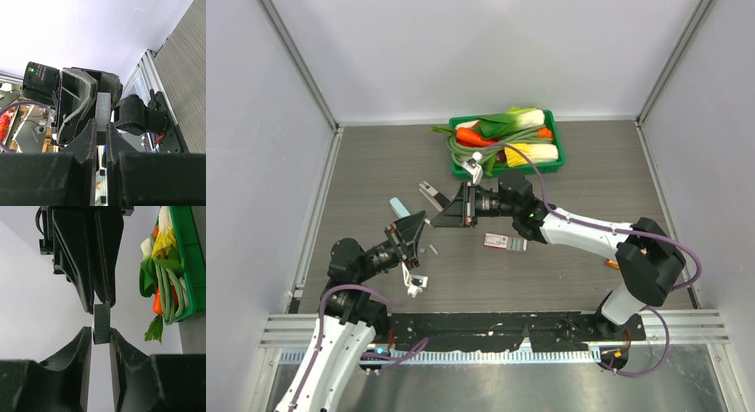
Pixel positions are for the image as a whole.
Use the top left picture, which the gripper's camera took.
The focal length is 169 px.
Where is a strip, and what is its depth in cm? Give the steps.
Pixel: (104, 110)
Endpoints: (102, 131), (103, 92)
Apparent size = √((103 - 102)² + (131 - 92)²) = 39 px
Physical size ≈ 3.6 cm
Distance from the camera = focal length · physical size / apparent size = 169 · 3.6 / 39 = 15.6 cm
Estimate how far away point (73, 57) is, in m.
0.657
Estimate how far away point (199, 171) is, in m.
0.032
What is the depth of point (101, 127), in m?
0.152
